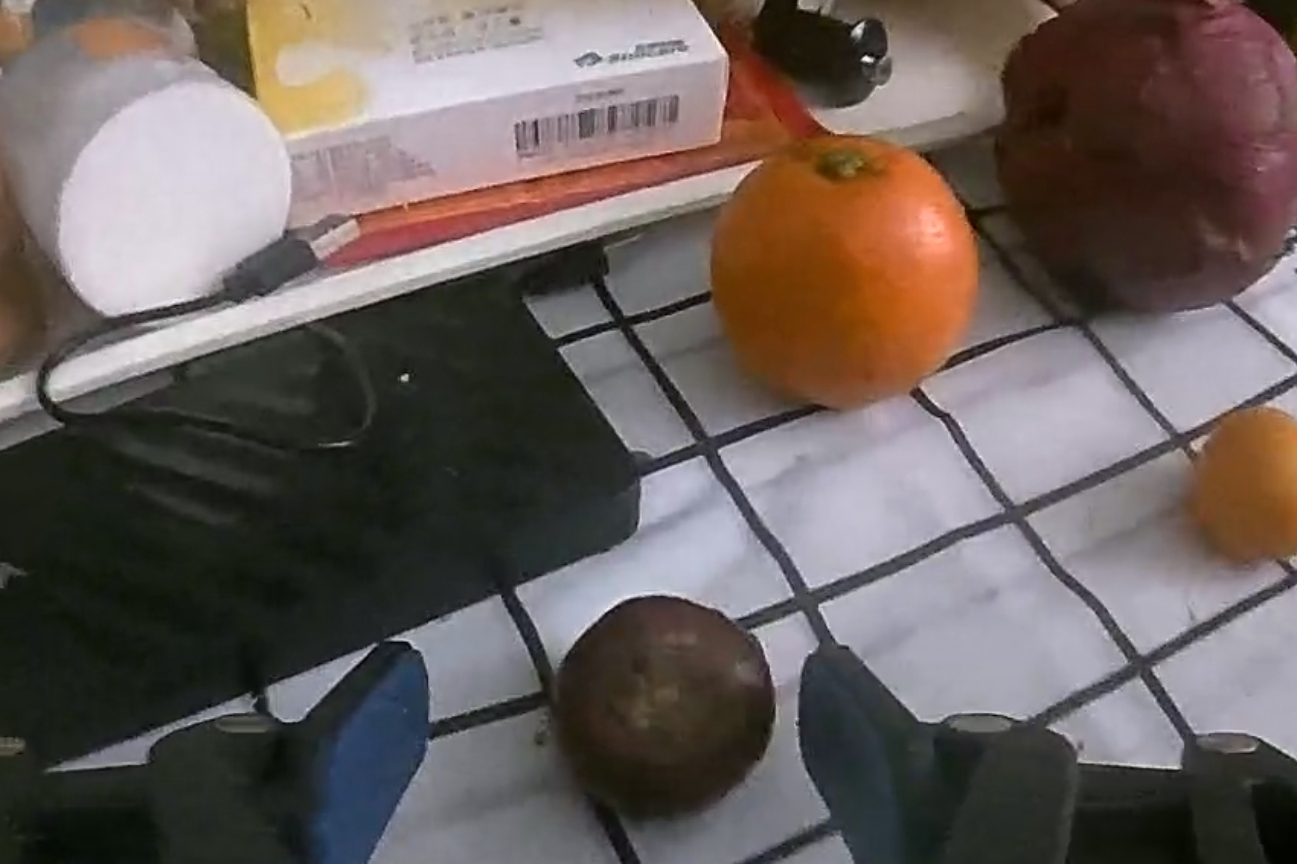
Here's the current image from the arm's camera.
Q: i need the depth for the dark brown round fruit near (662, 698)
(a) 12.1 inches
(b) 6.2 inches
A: (b) 6.2 inches
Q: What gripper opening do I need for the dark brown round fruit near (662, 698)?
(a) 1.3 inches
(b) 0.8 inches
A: (a) 1.3 inches
